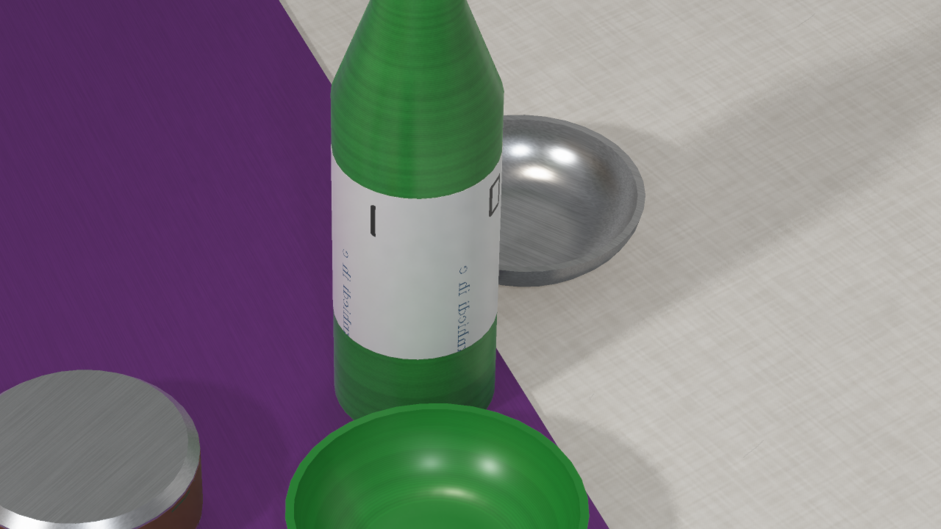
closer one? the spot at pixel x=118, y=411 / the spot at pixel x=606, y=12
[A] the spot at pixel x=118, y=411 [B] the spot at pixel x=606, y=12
A
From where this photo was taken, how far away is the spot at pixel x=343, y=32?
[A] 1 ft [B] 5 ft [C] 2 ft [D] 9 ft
B
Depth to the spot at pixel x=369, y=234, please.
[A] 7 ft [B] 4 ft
B
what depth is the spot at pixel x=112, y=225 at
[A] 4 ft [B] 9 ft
A
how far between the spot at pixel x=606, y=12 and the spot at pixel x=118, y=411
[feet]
1 ft
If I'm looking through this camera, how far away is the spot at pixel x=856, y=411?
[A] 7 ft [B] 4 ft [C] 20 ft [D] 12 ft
B
